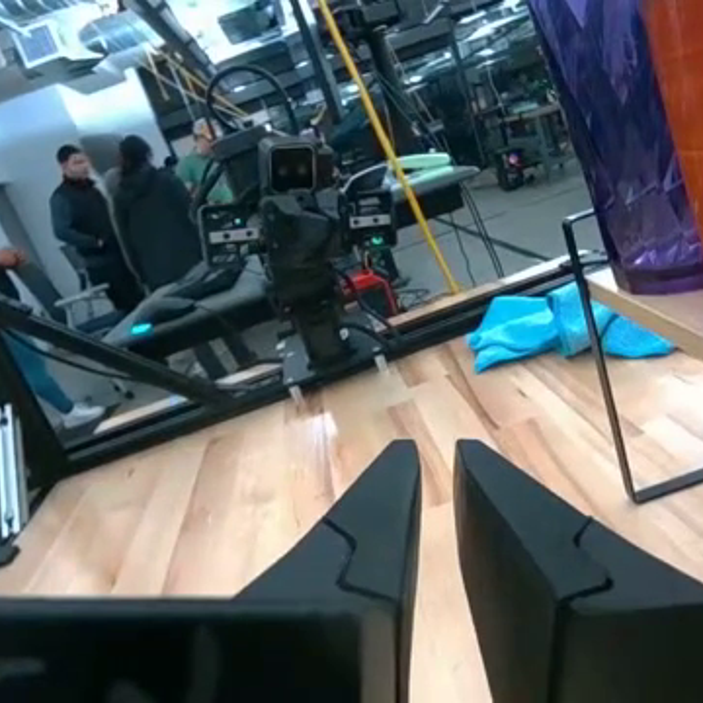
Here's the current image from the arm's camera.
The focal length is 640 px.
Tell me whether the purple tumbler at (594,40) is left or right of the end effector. right
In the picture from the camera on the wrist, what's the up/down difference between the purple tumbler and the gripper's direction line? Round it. up by 9 cm
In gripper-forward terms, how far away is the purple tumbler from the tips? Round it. 19 cm
